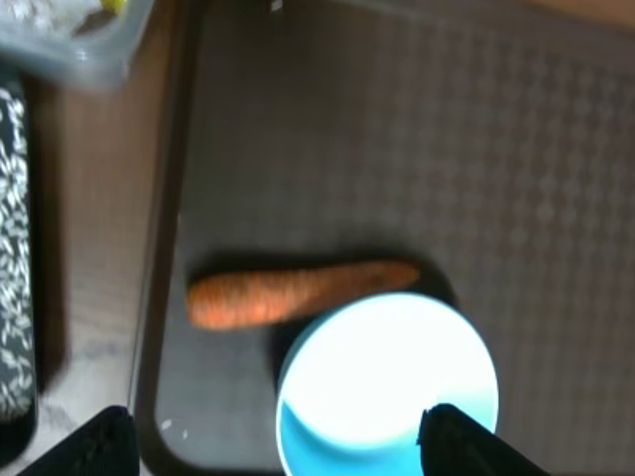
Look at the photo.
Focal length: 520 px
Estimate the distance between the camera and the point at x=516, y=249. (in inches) 13 inches
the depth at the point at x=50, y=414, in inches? 10 inches
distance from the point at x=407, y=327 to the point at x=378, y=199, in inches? 3 inches
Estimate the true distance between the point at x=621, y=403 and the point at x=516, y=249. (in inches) 5 inches
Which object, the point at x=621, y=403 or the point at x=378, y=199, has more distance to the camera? the point at x=621, y=403
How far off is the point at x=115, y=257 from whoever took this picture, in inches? 10 inches
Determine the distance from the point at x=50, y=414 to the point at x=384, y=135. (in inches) 9 inches
